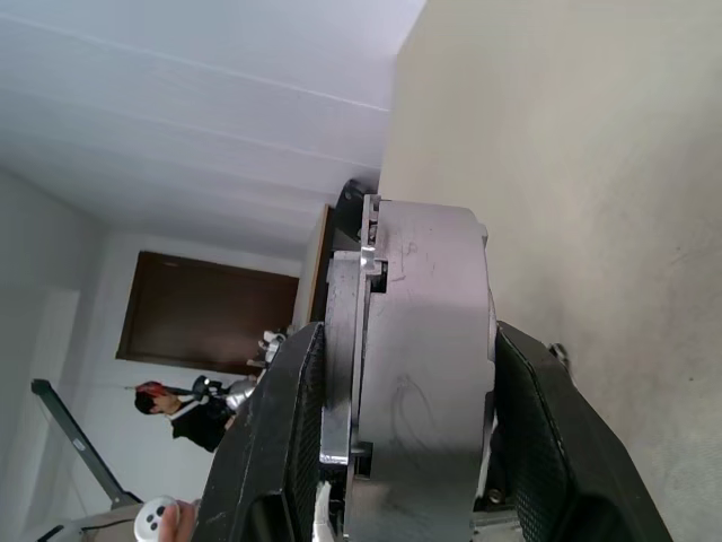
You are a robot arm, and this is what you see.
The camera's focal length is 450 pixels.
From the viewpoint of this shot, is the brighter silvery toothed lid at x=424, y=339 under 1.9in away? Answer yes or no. No.
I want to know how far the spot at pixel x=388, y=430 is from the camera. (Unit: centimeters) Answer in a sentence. The z-distance from the camera to the spot at pixel x=388, y=430 is 8.0cm.
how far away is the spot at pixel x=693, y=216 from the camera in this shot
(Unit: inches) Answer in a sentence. The distance between the lens and the spot at pixel x=693, y=216 is 6.1in.
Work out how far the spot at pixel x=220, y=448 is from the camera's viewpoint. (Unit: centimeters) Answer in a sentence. The spot at pixel x=220, y=448 appears at a camera distance of 6.8cm.
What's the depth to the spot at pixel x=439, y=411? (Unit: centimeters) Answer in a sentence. Measured from the camera, the spot at pixel x=439, y=411 is 7.9cm away.
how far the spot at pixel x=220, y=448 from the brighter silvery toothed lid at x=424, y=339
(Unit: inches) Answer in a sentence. The 3D distance between the spot at pixel x=220, y=448 and the brighter silvery toothed lid at x=424, y=339 comes to 1.5in.
